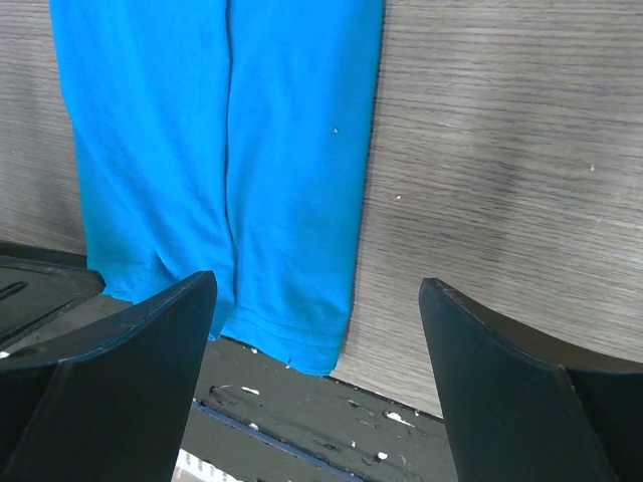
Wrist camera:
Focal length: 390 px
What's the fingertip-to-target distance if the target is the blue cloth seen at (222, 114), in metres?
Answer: The gap is 0.112 m.
